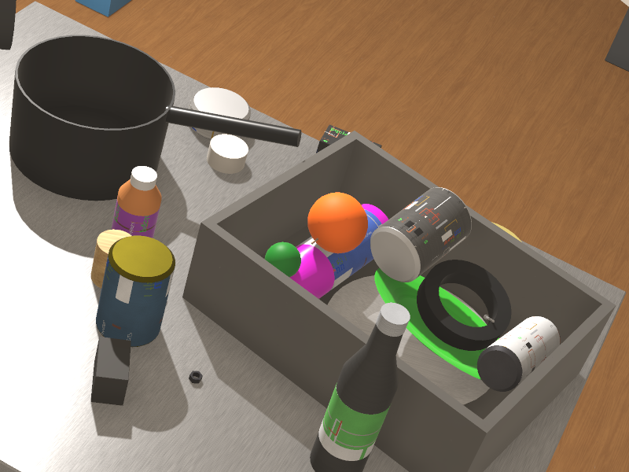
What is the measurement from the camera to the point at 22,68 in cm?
167.7

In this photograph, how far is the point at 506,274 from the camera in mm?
1637

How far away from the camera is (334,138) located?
1.804m

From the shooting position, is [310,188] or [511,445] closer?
[511,445]

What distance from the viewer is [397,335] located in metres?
1.299

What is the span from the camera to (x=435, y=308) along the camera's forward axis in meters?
1.531

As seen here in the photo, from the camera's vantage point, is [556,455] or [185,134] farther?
[556,455]

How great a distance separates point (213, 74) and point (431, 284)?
1960 millimetres

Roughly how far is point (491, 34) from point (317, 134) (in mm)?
854

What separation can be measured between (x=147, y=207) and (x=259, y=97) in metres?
1.847

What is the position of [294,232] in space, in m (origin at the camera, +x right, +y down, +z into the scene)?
(-0.026, -0.005, 1.709)

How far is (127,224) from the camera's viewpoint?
1.581 meters

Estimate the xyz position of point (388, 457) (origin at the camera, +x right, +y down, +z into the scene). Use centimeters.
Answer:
(8.2, 24.5, 146.8)

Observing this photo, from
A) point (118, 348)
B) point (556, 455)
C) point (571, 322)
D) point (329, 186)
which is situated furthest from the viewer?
point (556, 455)

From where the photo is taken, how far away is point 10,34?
1135mm

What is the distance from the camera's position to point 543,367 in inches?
57.42

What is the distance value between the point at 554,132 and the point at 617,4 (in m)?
0.866
